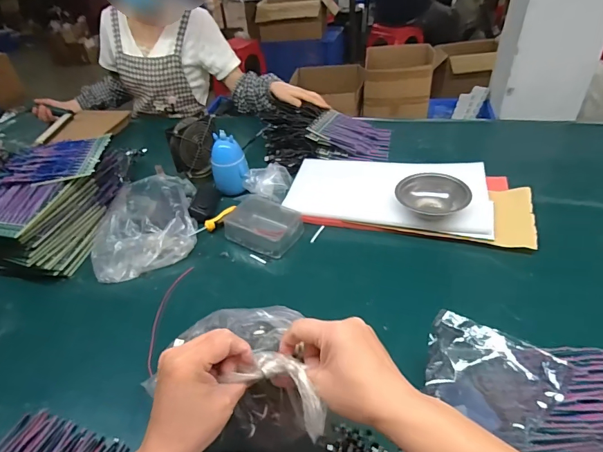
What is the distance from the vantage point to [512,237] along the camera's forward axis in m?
0.71

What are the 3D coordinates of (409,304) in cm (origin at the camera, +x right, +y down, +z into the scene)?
(19.3, 14.1, 71.8)

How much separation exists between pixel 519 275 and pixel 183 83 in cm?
112.7

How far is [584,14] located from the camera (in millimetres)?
1906

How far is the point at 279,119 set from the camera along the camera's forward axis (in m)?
1.05

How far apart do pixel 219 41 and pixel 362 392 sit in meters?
1.21

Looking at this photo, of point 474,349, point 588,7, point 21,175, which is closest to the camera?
point 474,349

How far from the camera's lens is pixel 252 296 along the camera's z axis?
711mm

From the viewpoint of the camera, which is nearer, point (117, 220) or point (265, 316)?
point (265, 316)

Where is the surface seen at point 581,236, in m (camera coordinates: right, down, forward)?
(0.501, 0.018, 0.748)

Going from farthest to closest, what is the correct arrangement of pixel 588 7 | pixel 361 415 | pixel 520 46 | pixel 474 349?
pixel 520 46
pixel 588 7
pixel 474 349
pixel 361 415

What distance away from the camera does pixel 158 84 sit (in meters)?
1.27

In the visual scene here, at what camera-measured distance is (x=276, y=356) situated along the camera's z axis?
36.1 cm

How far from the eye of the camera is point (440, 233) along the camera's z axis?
0.75m

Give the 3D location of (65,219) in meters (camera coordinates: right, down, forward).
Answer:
(-0.491, -0.014, 0.761)

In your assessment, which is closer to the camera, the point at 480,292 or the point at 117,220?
the point at 480,292

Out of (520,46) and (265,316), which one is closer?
(265,316)

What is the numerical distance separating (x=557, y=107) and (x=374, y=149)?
1682 millimetres

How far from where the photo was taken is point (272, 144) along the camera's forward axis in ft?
3.40

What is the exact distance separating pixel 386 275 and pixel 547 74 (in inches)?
75.45

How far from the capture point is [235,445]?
0.39m

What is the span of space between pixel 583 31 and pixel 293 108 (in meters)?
1.71

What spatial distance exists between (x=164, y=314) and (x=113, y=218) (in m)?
0.28
